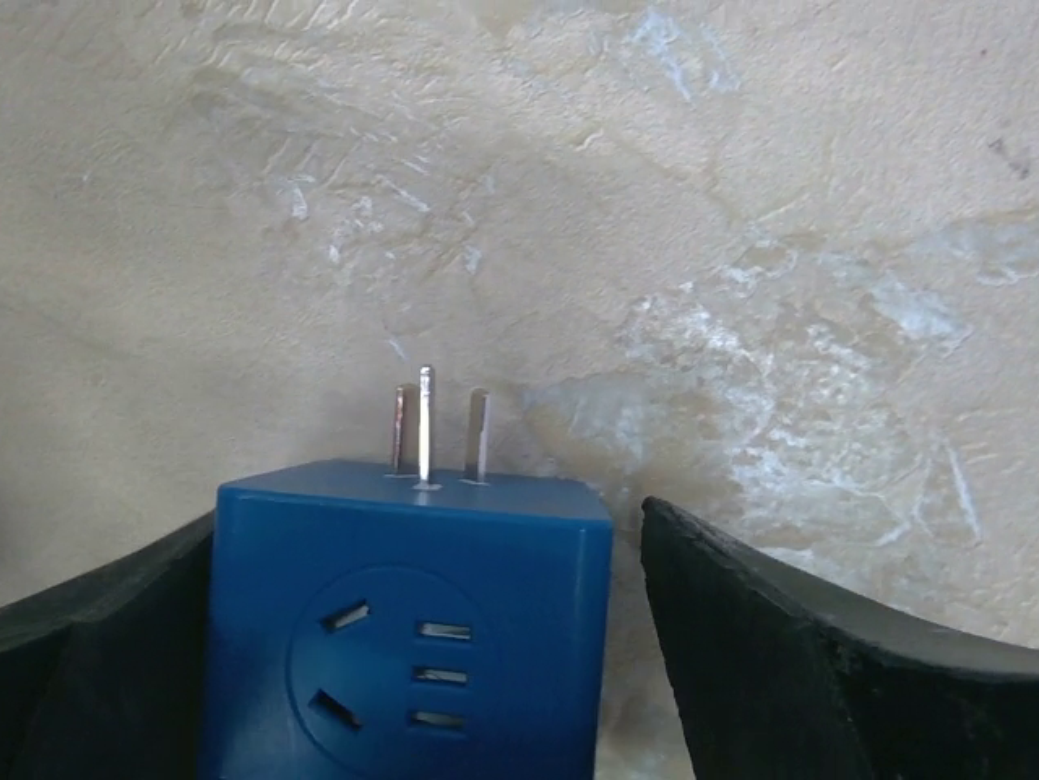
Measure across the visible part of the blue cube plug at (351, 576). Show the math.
Real span ≈ 5.7 cm
Edges: (213, 567), (608, 593)
Apparent span = sqrt((608 - 213)^2 + (593 - 567)^2) = 396 px
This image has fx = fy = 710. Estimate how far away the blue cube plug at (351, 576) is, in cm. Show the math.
Distance from the camera = focal length * real span / apparent span = 710 * 5.7 / 396 = 10.2 cm
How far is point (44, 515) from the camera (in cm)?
17.3
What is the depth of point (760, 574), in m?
0.099
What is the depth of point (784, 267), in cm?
14.4
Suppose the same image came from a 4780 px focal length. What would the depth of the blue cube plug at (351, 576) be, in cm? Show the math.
Distance from the camera = focal length * real span / apparent span = 4780 * 5.7 / 396 = 68.8 cm
